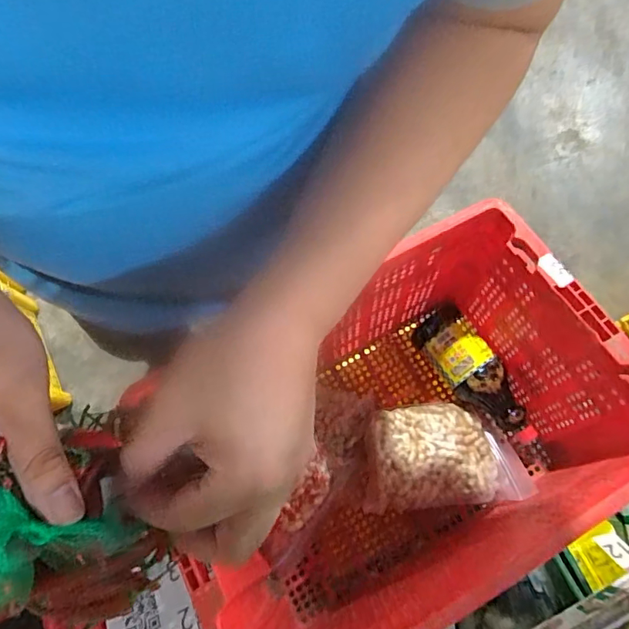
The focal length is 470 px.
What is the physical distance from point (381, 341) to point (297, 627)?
482mm

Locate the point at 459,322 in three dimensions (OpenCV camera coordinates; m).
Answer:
(0.244, 0.014, 0.791)

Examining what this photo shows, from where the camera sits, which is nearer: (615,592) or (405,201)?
(405,201)

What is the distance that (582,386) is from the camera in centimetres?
65.2

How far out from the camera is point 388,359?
87.0 centimetres

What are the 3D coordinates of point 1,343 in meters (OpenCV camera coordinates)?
(-0.161, 0.015, 0.241)

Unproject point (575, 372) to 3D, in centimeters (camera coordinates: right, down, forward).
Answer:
(35.7, 8.0, 64.0)

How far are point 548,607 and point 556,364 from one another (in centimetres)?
86.1

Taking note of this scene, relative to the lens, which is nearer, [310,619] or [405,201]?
[405,201]

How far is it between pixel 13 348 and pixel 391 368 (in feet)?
2.279

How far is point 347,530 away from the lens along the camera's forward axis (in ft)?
2.613

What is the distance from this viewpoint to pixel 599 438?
2.199 feet

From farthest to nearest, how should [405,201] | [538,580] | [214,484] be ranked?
[538,580] → [405,201] → [214,484]

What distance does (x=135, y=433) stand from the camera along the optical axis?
244 mm

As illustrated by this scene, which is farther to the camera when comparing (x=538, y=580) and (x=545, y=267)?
(x=538, y=580)

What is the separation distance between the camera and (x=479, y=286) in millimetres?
754

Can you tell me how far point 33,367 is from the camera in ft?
0.814

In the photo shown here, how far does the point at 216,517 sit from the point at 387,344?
0.669m

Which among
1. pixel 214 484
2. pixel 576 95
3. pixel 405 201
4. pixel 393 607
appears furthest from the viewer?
pixel 576 95

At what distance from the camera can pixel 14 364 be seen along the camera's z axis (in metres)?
0.241

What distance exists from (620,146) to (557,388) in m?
1.247

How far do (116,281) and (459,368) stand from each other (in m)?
0.573

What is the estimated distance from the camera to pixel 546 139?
1535mm
